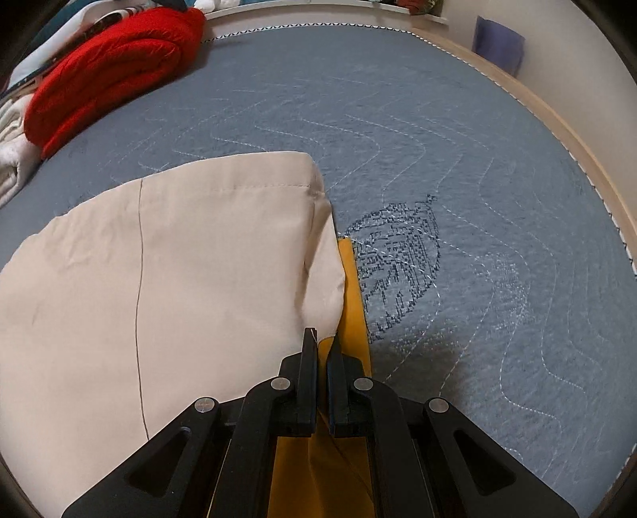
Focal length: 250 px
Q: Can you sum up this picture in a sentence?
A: A black two-fingered gripper is over cream and mustard-yellow fabric on a grey surface with stitched lines, with more folded textiles in the background.
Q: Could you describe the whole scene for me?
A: A black gripper reaches in from the bottom, over a large piece of cream cloth and a mustard-yellow one. They lie on a rounded grey surface covered in wavy stitched lines, with a pale rim around its edge. A folded red textile and some white ones are piled at the upper left, and a purple object stands against the light wall at the upper right.
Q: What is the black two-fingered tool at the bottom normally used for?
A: Gripping and picking things up
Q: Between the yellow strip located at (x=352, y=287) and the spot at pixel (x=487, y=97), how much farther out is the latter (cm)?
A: approximately 18.1 centimetres
